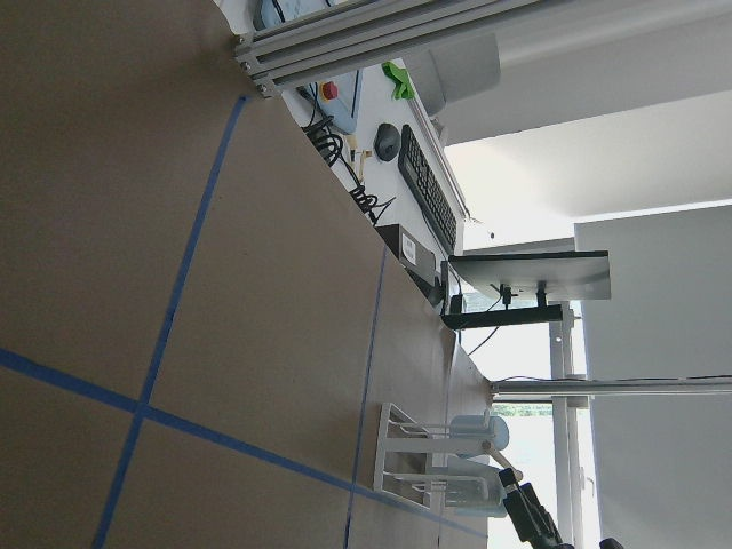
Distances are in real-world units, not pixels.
Q: How much is the distance from point <645, 319> to point <446, 293>?
A: approx. 1.62 m
Q: depth check: point <47, 416> vs point <654, 38>, which is farther
A: point <654, 38>
Q: What's the camera depth reading for point <468, 360>?
A: approx. 1.34 m
Q: depth of point <645, 319>
A: approx. 2.55 m
